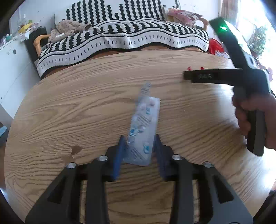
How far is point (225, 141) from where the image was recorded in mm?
122

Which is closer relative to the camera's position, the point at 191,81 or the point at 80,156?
the point at 80,156

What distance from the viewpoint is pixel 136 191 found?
95 mm

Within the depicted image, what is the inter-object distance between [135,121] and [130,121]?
2.1cm

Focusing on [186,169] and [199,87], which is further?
[199,87]

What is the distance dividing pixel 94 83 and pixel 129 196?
211 millimetres

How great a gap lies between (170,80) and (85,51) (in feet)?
2.32

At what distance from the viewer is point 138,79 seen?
209mm

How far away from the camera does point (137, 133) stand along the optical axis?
12.4 centimetres

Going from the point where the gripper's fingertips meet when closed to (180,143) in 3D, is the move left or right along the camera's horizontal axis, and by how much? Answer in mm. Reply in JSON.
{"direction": "right", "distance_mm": 56}

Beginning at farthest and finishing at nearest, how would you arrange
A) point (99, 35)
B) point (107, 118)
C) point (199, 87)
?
1. point (99, 35)
2. point (199, 87)
3. point (107, 118)

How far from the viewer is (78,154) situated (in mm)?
119

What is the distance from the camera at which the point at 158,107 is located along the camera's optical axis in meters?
0.14

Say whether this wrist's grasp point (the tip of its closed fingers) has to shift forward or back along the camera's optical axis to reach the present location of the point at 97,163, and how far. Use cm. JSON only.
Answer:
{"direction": "back", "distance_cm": 6.1}

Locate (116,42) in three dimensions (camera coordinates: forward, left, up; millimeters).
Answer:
(627, 160, 496)

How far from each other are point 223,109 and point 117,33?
30.06 inches

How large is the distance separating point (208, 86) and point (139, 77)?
0.16 meters

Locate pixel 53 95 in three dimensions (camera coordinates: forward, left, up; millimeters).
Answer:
(196, 209, 42)

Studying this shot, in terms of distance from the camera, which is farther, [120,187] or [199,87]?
[199,87]

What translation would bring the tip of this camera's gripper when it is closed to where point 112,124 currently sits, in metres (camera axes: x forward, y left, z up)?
(0.018, 0.036, 0.017)

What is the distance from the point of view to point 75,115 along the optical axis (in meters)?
0.16

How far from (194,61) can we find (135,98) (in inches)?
9.68

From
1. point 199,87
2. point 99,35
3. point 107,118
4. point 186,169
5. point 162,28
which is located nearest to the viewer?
point 186,169

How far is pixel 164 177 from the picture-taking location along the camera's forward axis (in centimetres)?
6.4

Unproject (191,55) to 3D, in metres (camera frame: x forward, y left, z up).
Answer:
(0.304, -0.189, 0.201)

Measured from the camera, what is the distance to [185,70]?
0.23 meters

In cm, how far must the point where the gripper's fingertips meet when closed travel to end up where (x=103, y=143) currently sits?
4.7
